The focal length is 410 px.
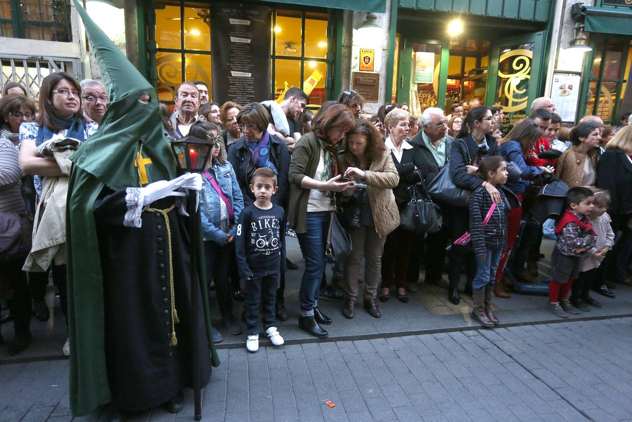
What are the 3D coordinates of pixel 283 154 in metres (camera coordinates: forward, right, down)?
(3.98, -0.31, -0.55)

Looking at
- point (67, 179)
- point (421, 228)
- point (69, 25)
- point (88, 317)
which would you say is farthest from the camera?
point (69, 25)

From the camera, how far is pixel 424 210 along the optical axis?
4312mm

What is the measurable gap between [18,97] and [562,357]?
5525 mm

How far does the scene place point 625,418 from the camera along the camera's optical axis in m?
2.83

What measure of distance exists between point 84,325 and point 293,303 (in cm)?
240

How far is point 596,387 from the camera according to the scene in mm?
3184

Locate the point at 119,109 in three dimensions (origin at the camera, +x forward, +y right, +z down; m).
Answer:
(2.41, -1.15, -0.60)

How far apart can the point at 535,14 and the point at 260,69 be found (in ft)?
18.9

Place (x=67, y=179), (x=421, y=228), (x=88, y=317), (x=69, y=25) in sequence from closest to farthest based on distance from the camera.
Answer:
(x=88, y=317), (x=67, y=179), (x=421, y=228), (x=69, y=25)

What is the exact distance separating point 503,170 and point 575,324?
1.80m

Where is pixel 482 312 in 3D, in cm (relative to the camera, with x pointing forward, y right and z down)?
(421, 172, 104)

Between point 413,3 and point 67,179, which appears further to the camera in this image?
point 413,3

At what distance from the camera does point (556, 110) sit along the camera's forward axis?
28.5 ft

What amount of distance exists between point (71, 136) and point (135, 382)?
6.44 feet

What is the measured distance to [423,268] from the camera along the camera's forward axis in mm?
5855

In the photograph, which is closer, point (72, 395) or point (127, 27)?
point (72, 395)

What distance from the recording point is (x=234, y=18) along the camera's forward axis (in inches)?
285

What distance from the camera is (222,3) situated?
7141 millimetres

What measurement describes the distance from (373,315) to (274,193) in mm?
1638

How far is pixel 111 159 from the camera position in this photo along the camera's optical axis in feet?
7.77

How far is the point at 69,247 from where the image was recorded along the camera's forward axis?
2.46m
